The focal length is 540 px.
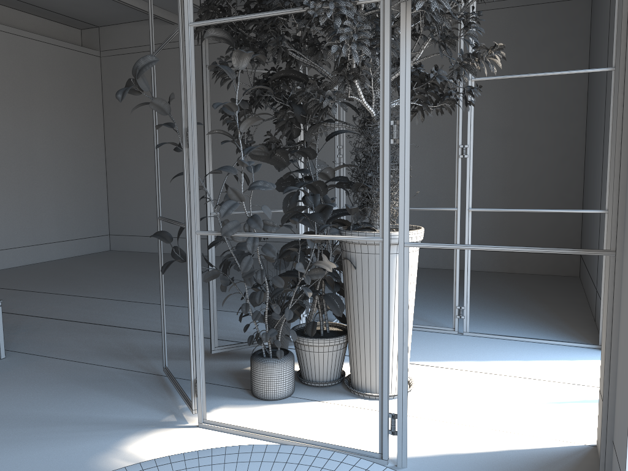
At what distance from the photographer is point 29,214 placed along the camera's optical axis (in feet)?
30.1

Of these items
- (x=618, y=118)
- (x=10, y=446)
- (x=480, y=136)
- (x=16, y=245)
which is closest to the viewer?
(x=618, y=118)

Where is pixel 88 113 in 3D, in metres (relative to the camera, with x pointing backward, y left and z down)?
(-10.26, 4.26, -2.30)

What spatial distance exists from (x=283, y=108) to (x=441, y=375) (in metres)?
2.23

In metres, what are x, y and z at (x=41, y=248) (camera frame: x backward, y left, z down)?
(-9.41, 4.71, 0.22)

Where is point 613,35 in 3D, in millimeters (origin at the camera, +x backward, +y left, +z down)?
(-4655, -2564, -1708)

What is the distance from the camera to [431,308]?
5.92 metres

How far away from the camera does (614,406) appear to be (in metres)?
2.29

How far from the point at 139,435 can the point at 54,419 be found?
62 centimetres

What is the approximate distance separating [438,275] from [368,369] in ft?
14.9

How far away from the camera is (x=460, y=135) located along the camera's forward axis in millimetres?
4753

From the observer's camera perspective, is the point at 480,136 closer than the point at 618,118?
No

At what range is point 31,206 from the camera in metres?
9.20

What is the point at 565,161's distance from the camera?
297 inches

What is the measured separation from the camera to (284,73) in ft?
12.3

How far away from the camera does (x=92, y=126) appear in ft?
34.1

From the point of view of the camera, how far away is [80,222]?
10185 mm

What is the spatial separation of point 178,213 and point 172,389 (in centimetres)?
679

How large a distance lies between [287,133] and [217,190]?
5.97 metres

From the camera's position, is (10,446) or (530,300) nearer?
(10,446)

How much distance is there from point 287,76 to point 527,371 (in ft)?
9.03

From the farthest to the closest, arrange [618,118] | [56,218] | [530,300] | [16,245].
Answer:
[56,218] → [16,245] → [530,300] → [618,118]

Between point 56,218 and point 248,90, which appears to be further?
point 56,218
